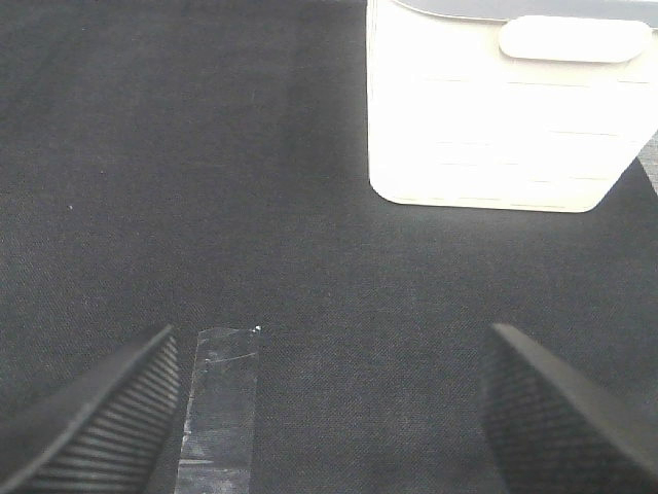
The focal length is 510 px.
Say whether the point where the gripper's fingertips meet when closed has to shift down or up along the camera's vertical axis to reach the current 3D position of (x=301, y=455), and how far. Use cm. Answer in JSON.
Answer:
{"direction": "down", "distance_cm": 11.1}

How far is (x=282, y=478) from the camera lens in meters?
0.318

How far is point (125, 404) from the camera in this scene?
90 millimetres

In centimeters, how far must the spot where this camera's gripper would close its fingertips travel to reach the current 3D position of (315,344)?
26.1

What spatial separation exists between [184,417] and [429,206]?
266 mm

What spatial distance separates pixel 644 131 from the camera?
370mm

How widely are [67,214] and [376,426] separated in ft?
1.012

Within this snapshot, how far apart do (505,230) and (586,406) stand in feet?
1.272

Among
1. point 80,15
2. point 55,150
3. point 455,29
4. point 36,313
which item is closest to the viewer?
point 455,29

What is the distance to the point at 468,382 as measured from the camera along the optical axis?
1.189ft

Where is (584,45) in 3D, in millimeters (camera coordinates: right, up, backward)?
(149, 107, -304)

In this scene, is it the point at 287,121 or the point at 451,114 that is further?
the point at 287,121

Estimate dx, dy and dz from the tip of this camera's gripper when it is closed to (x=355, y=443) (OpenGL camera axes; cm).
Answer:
(1.6, -10.6, -21.3)

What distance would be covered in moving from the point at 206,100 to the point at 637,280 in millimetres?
440

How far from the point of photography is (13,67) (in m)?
0.568

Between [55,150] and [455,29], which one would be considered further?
[55,150]

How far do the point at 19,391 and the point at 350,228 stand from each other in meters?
0.268

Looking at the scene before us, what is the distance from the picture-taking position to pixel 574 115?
36.2 centimetres

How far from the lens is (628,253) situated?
1.445 ft

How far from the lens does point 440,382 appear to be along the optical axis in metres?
0.361

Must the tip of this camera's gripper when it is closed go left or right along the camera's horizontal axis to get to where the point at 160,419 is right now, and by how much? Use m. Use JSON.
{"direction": "left", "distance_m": 0.035}

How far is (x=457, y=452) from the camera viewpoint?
1.090ft

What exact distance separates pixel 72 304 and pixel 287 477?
0.669 feet

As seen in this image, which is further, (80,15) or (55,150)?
(80,15)

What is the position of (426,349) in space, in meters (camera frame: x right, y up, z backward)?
(0.071, -0.088, -0.377)

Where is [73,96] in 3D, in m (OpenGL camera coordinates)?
(-0.267, 0.139, -0.542)

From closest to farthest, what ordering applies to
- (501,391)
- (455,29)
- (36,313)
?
(501,391), (455,29), (36,313)
